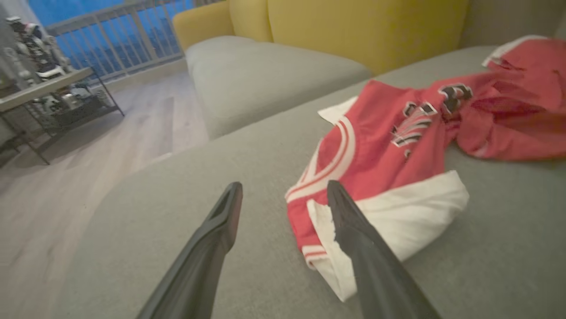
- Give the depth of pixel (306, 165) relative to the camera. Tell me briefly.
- Pixel (306, 165) lies at roughly 282 millimeters from the camera.
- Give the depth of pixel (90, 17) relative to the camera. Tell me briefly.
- Pixel (90, 17) lies at roughly 2489 millimeters from the camera.
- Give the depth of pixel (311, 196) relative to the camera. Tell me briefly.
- Pixel (311, 196) lies at roughly 232 millimeters from the camera.
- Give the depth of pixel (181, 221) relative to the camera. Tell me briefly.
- Pixel (181, 221) lies at roughly 260 millimeters from the camera.
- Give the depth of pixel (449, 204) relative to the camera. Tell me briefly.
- Pixel (449, 204) lies at roughly 167 millimeters from the camera.
